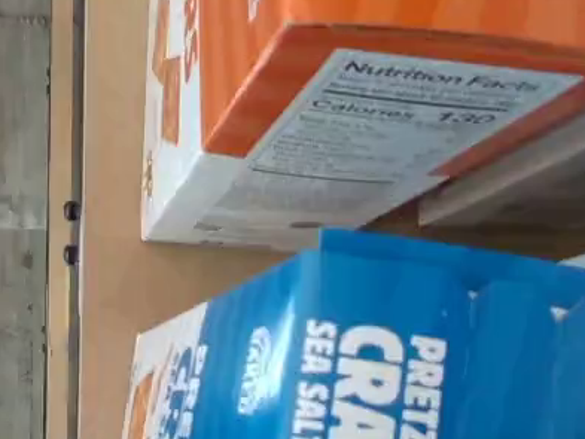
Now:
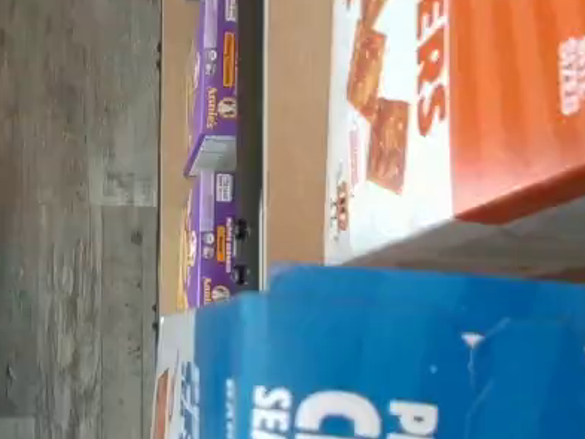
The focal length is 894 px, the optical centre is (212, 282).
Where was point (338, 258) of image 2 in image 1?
[148, 224]
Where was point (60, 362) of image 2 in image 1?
out of view
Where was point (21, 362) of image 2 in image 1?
out of view
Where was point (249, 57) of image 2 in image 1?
[78, 43]
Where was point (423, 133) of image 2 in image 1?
[187, 80]
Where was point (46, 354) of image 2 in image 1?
out of view
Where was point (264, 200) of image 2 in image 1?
[84, 173]
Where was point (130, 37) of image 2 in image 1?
[21, 64]
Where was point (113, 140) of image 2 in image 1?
[3, 164]
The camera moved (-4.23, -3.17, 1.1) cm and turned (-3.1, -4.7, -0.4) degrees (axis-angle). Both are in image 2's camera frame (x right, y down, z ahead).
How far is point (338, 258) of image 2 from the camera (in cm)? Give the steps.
Match in image 1: (148, 224)
Lens distortion: small
With the camera's turn undone = (148, 224) rotated by (3.1, 4.7, 0.4) degrees = (222, 175)
Shift in x = 222 - 338 = -116 px
Pixels from centre = 222 - 212 = 10 px
Depth = (focal length * move right - pixels from centre * move ahead) / shift = (894 * (-4.23) - 10 * 1.1) / (-116) = (-3781.62 - 11) / (-116) = -3792.62 / (-116) = 32.7 cm
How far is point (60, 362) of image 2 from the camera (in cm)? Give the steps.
Match in image 1: out of view, so can't triangulate
Depth by eye ≈ 105.2 cm
